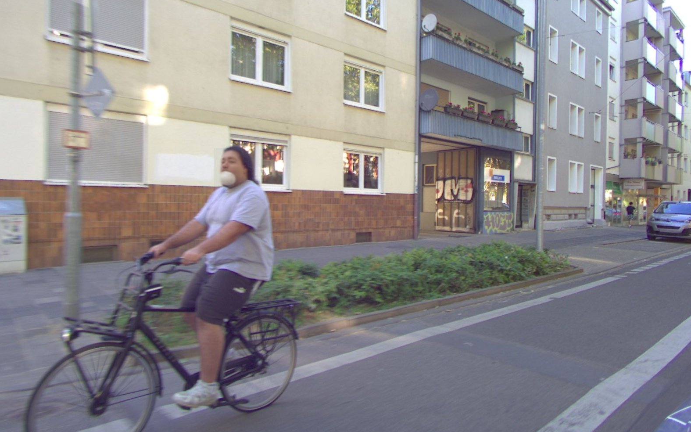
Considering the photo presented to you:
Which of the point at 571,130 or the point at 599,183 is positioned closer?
the point at 571,130

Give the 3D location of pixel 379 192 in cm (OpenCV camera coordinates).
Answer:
(116, -76, 1491)

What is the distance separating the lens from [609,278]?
979 centimetres

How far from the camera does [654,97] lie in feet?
108

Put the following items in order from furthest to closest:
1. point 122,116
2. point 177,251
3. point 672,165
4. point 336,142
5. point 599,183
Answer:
point 672,165 > point 599,183 > point 336,142 > point 122,116 > point 177,251

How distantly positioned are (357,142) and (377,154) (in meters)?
1.08

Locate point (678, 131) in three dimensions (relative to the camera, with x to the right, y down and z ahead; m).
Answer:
(28.30, -6.98, 37.86)

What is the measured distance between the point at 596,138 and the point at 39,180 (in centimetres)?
3026

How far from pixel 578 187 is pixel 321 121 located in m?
19.9

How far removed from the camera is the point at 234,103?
1114 cm

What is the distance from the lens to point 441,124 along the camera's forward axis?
16382 millimetres

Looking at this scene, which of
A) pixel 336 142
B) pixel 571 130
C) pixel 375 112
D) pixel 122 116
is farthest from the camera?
pixel 571 130

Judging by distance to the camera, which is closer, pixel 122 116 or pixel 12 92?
pixel 12 92

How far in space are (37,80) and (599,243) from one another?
59.2ft

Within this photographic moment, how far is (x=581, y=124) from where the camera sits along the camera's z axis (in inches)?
1078

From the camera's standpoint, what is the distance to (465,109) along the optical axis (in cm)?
1721

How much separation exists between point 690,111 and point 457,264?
176 feet

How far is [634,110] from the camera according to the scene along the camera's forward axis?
34434 mm

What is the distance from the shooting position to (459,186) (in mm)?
20224

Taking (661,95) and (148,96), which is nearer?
(148,96)

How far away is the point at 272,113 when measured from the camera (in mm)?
11934

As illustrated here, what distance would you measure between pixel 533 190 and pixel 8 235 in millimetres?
22189

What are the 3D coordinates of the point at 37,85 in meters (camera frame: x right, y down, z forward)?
(-5.94, -2.41, 8.12)
